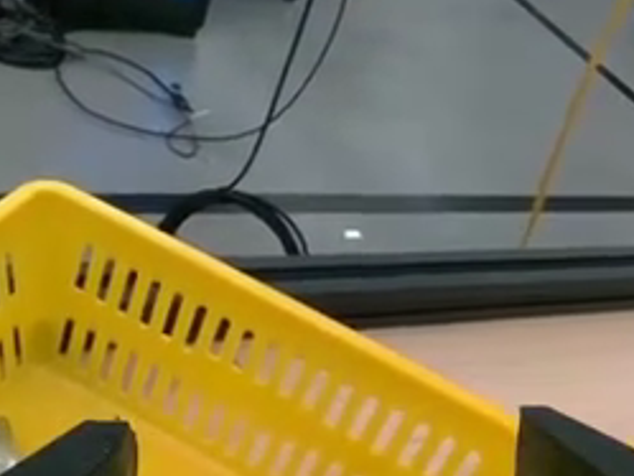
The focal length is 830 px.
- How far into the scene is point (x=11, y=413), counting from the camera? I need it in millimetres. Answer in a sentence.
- Looking through the camera, point (x=11, y=413) is about 215 millimetres away.
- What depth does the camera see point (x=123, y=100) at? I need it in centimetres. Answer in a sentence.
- The distance from the camera to point (x=123, y=100) is 205.1 centimetres.
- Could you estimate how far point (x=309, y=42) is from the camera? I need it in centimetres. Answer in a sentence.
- The range from the camera to point (x=309, y=42) is 263.5 centimetres.
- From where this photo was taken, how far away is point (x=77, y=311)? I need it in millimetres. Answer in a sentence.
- Relative to the camera, point (x=77, y=311) sits at a depth of 224 millimetres.
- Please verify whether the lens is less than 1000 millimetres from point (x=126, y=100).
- No.
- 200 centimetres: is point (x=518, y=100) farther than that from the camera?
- Yes.
